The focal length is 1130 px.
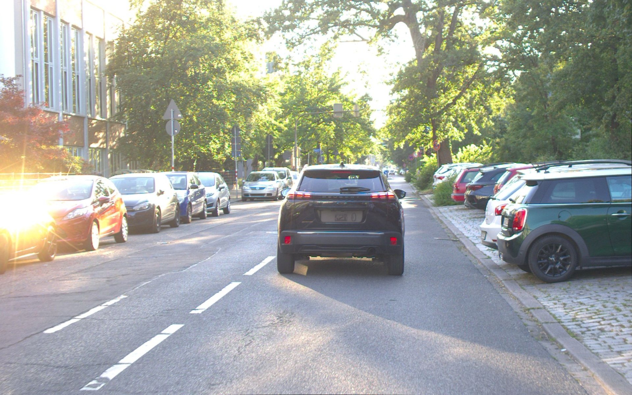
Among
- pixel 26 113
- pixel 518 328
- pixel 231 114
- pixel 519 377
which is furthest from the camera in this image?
pixel 231 114

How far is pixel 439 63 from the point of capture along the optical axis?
62307mm

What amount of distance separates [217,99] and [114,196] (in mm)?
36220

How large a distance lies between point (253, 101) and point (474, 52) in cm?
1158

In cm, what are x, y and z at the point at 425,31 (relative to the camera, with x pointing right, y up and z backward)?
(615, 889, -6239)

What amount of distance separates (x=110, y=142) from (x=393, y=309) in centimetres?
5104

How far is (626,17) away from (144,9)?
155ft

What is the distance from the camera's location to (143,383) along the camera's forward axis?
779 centimetres

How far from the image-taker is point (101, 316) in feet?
37.3

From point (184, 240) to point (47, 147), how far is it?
16533 millimetres

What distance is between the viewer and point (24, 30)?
1941 inches

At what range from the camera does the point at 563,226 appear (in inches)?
570

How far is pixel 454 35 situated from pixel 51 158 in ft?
90.7

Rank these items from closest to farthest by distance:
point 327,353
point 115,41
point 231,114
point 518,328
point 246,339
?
point 327,353, point 246,339, point 518,328, point 231,114, point 115,41

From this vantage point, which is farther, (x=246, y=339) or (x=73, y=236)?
(x=73, y=236)

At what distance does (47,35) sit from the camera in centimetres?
5149

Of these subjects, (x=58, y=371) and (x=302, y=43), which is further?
(x=302, y=43)

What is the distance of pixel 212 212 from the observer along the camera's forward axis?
34.8 m

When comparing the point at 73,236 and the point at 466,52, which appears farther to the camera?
the point at 466,52

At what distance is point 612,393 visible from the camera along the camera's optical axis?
305 inches

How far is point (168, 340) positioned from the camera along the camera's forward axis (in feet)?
31.7

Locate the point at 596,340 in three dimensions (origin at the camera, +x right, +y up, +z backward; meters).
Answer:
(2.56, -1.32, -10.20)

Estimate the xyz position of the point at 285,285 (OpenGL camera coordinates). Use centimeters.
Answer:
(-36, -115, -1418)
